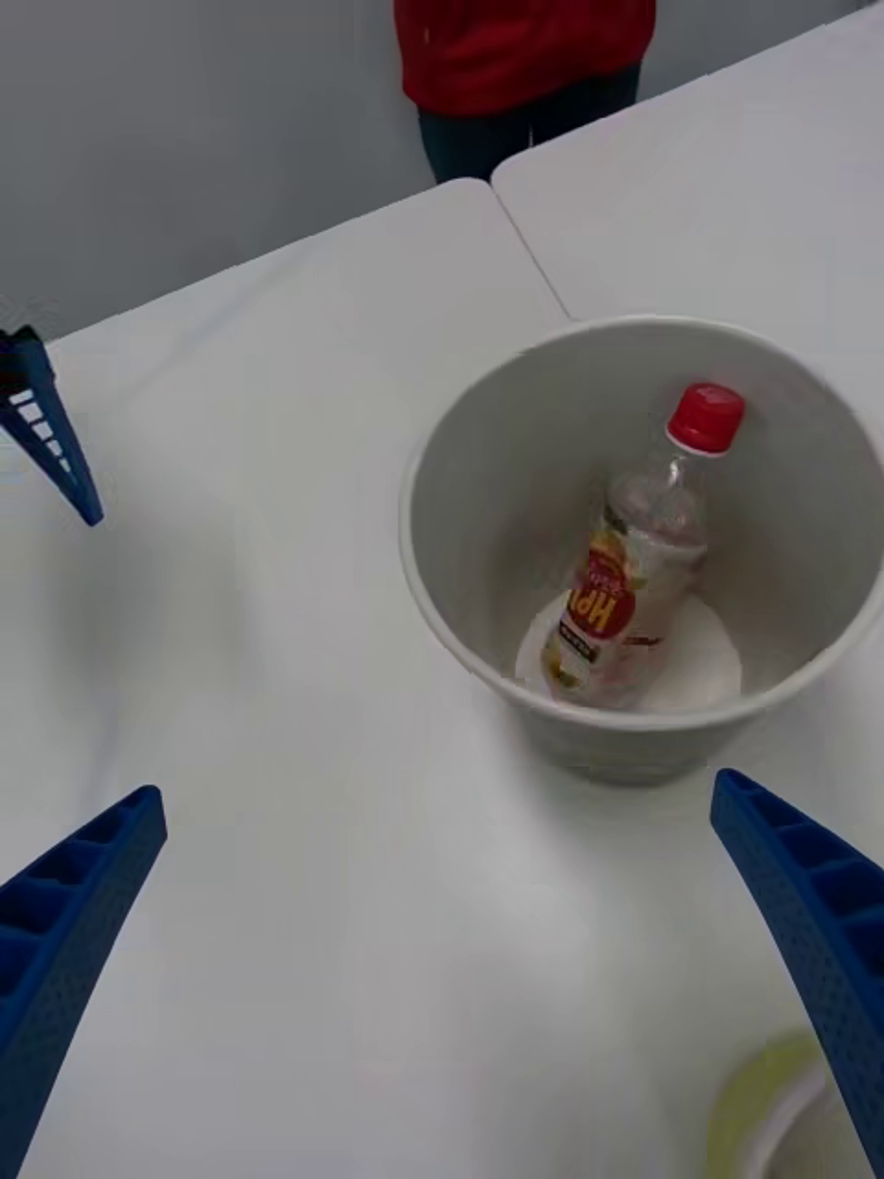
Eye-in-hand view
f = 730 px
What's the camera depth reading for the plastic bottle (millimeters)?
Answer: Roughly 354 mm.
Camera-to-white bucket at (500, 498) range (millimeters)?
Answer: Roughly 415 mm.
